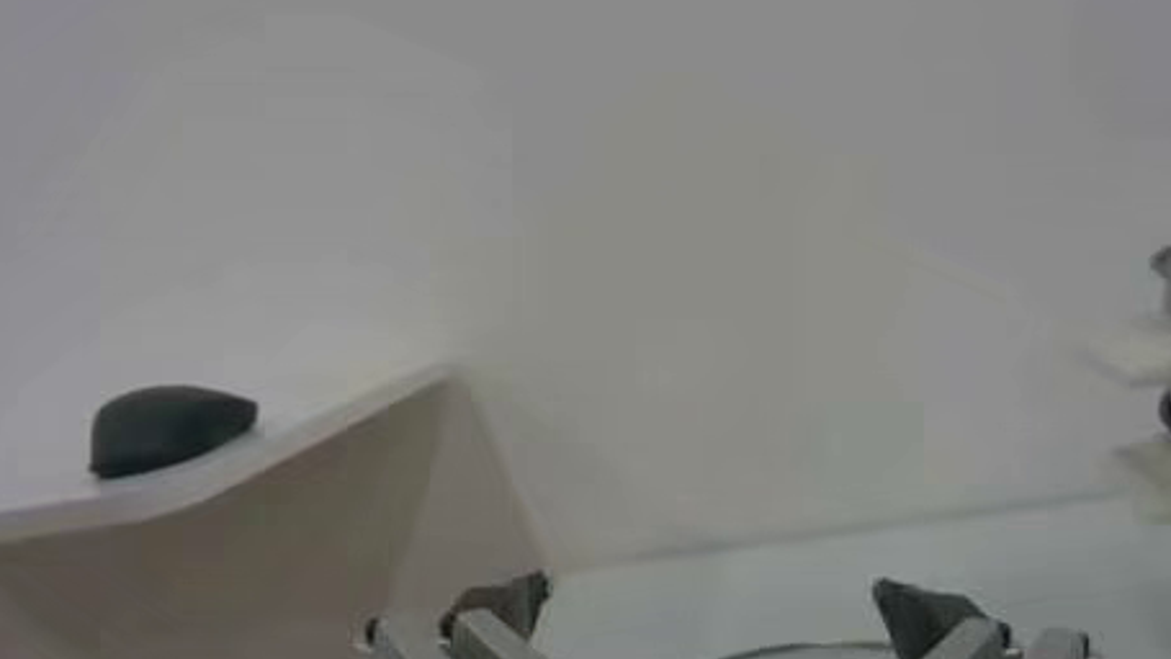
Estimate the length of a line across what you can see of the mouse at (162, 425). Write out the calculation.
Physical size: about 9.7 cm
Edge pixels: (90, 442), (256, 405)
Size in pixels = sqrt((256 - 90)^2 + (442 - 405)^2) = 170 px
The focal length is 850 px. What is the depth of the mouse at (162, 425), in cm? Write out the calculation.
Depth = focal length * physical size / size in pixels = 850 * 9.7 / 170 = 48.5 cm
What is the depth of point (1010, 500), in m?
0.692
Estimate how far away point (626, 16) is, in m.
0.650
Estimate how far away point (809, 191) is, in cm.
66.1
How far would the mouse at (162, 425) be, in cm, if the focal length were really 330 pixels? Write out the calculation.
Depth = focal length * physical size / size in pixels = 330 * 9.7 / 170 = 18.8 cm
